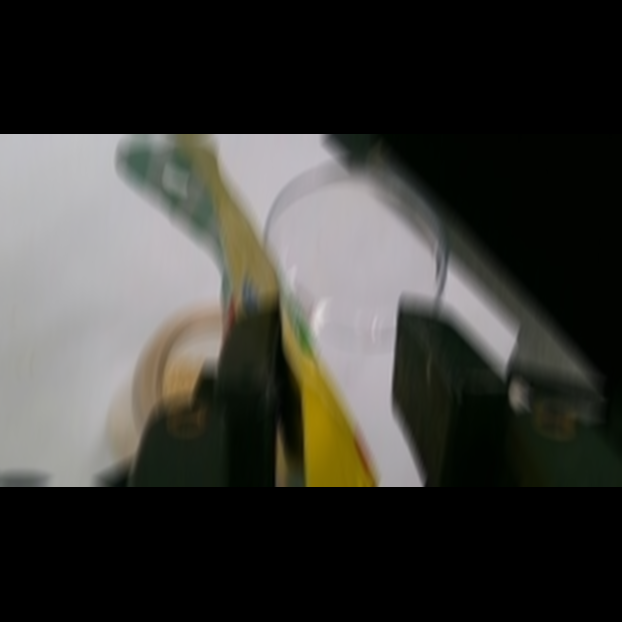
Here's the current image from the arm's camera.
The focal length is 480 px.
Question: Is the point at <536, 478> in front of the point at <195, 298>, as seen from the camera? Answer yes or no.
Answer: yes

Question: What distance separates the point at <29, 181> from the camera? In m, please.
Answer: 0.298

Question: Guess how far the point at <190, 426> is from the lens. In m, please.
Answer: 0.069

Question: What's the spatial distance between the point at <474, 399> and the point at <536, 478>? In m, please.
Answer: 0.016

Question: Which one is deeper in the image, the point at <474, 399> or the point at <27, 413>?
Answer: point at <27, 413>

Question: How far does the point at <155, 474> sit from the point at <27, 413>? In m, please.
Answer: 0.232

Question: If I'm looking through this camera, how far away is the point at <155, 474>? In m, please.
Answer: 0.058

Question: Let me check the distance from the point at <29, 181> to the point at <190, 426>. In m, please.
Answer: 0.296

